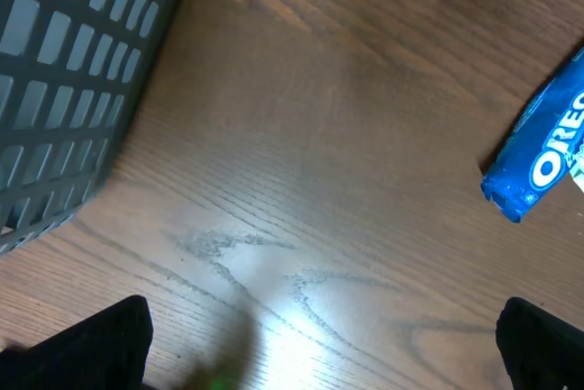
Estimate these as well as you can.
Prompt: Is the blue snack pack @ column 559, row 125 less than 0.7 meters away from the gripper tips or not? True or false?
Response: true

